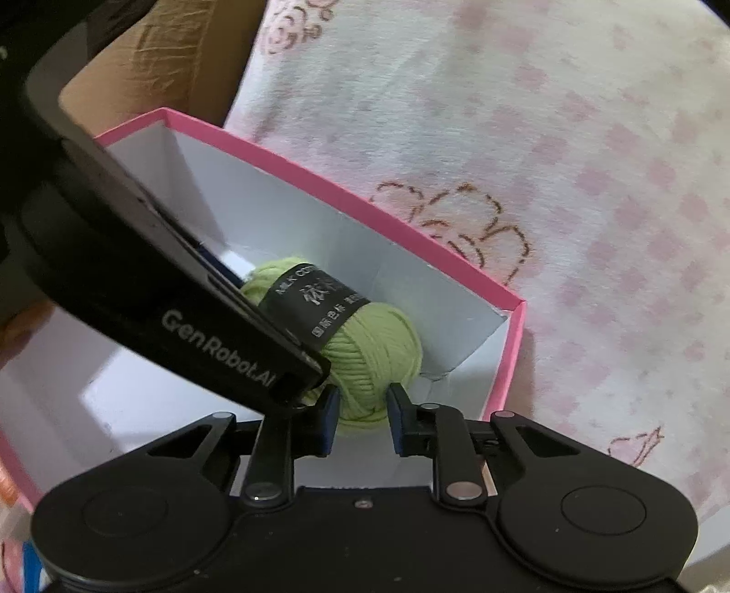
Q1. 10 centimeters: is point (531,243) farther than that from the camera? Return a boolean.
A1. true

Q2. Estimate, in the real 3D scene, the distance from point (531,243) to point (403,425). Round it. Reply in plain English.
A2. The straight-line distance between point (531,243) and point (403,425) is 14 centimeters.

Q3. Point (133,364) is how far from point (569,276)? Round it. Reply in plain English.
A3. The vector from point (569,276) to point (133,364) has a length of 28 centimeters.

